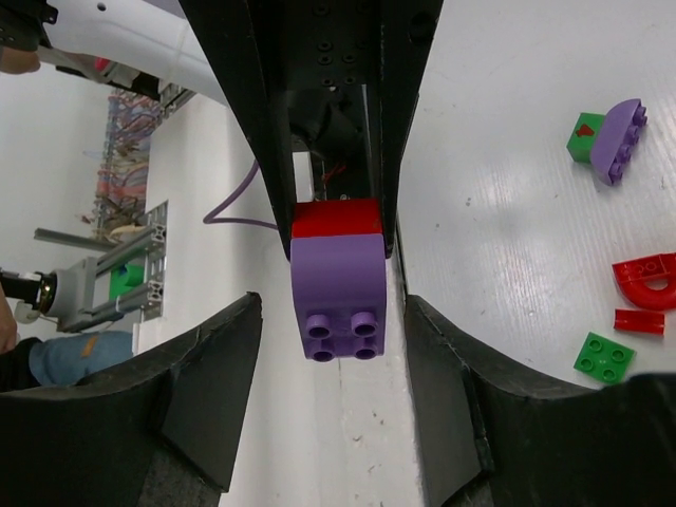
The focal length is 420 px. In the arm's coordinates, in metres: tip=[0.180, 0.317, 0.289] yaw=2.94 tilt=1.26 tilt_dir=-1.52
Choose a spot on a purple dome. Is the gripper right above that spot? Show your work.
Purple dome: at (618, 138)
Spot straight below the gripper: (331, 302)
Gap right in the image: about 0.086 m
Gap up in the image: about 0.155 m
Image right, in the arm's axes = (cos(yaw), sin(yaw)) = (cos(2.94), sin(2.94)) = (-0.980, 0.200)
Image up, in the arm's axes = (-sin(yaw), cos(yaw)) = (-0.200, -0.980)
Move = gap right * image right + gap up * image up = 0.086 * (-0.980, 0.200) + 0.155 * (-0.200, -0.980) = (-0.115, -0.135) m
Target = tip + move = (0.180, 0.317) + (-0.115, -0.135) = (0.065, 0.182) m
Distance to move = sqrt((-0.115)^2 + (-0.135)^2) = 0.177 m
Lined up (within 0.02 m)? 0.177 >= 0.02, so no
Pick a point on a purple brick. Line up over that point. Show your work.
Purple brick: at (338, 301)
Spot straight below the gripper: (331, 302)
Gap right in the image: about 0.007 m
Gap up in the image: about -0.002 m
Image right, in the arm's axes = (cos(yaw), sin(yaw)) = (cos(2.94), sin(2.94)) = (-0.980, 0.200)
Image up, in the arm's axes = (-sin(yaw), cos(yaw)) = (-0.200, -0.980)
Move = gap right * image right + gap up * image up = 0.007 * (-0.980, 0.200) + (-0.002) * (-0.200, -0.980) = (-0.006, 0.003) m
Target = tip + move = (0.180, 0.317) + (-0.006, 0.003) = (0.174, 0.320) m
Distance to move = sqrt((-0.006)^2 + 0.003^2) = 0.007 m
Lined up to begin with (within 0.02 m)? 0.007 < 0.02, so yes
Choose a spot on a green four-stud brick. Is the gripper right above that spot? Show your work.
Green four-stud brick: at (604, 358)
Spot straight below the gripper: (331, 302)
Gap right in the image: about 0.047 m
Gap up in the image: about -0.012 m
Image right, in the arm's axes = (cos(yaw), sin(yaw)) = (cos(2.94), sin(2.94)) = (-0.980, 0.200)
Image up, in the arm's axes = (-sin(yaw), cos(yaw)) = (-0.200, -0.980)
Move = gap right * image right + gap up * image up = 0.047 * (-0.980, 0.200) + (-0.012) * (-0.200, -0.980) = (-0.044, 0.021) m
Target = tip + move = (0.180, 0.317) + (-0.044, 0.021) = (0.136, 0.338) m
Distance to move = sqrt((-0.044)^2 + 0.021^2) = 0.049 m
Lined up (within 0.02 m)? 0.049 >= 0.02, so no
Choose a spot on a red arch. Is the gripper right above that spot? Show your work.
Red arch: at (646, 277)
Spot straight below the gripper: (331, 302)
Gap right in the image: about 0.085 m
Gap up in the image: about 0.046 m
Image right, in the arm's axes = (cos(yaw), sin(yaw)) = (cos(2.94), sin(2.94)) = (-0.980, 0.200)
Image up, in the arm's axes = (-sin(yaw), cos(yaw)) = (-0.200, -0.980)
Move = gap right * image right + gap up * image up = 0.085 * (-0.980, 0.200) + 0.046 * (-0.200, -0.980) = (-0.092, -0.028) m
Target = tip + move = (0.180, 0.317) + (-0.092, -0.028) = (0.088, 0.289) m
Distance to move = sqrt((-0.092)^2 + (-0.028)^2) = 0.096 m
Lined up (within 0.02 m)? 0.096 >= 0.02, so no
